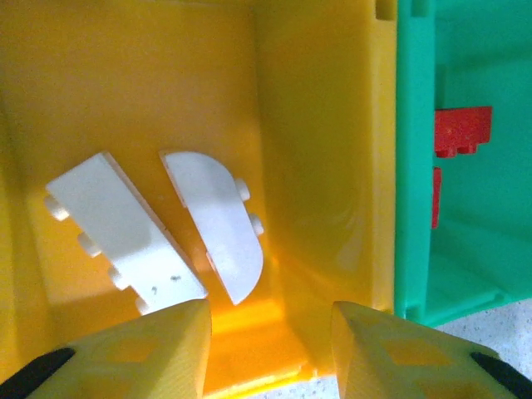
**If the red lego at <460, 128> stays put, which way does the white lego at <208, 190> go to reach it, right or left?**
right

**In the image, going from the white lego at <208, 190> to the red lego at <460, 128>, is the direction up or down?**
up

**Does 71 mm of forward motion undershoot the white lego at <208, 190>, in terms of where the gripper's fingertips end up? (yes/no)**
no

